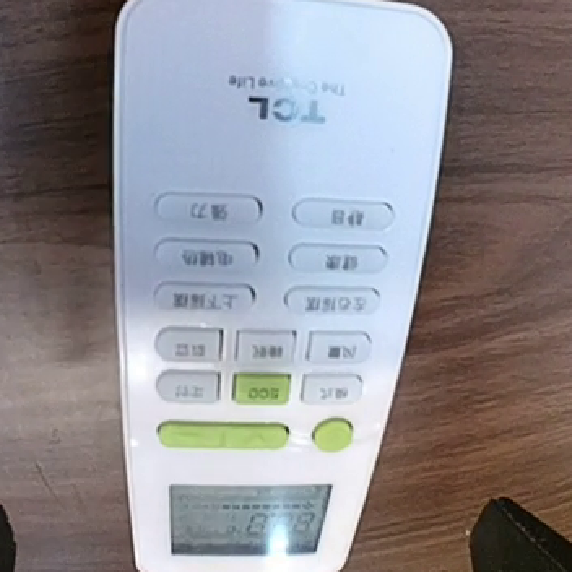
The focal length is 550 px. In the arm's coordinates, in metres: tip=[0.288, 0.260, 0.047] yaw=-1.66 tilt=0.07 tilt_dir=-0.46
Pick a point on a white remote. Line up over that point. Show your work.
White remote: pixel (280, 114)
Going straight down, the gripper lands at: (240, 469)
Gap right in the image ~ 0.008 m
Gap up in the image ~ 0.073 m
Image right, in the arm's axes = (cos(yaw), sin(yaw)) = (cos(-1.66), sin(-1.66)) = (-0.089, -0.996)
Image up, in the arm's axes = (-sin(yaw), cos(yaw)) = (0.996, -0.089)
Move = gap right * image right + gap up * image up = 0.008 * (-0.089, -0.996) + 0.073 * (0.996, -0.089) = (0.072, -0.014) m
New position = tip + move = (0.288, 0.260) + (0.072, -0.014) = (0.360, 0.246) m
Distance to move = sqrt(0.072**2 + (-0.014)**2) = 0.073 m
Lined up before moving (within 0.02 m)? 0.073 >= 0.02, so no
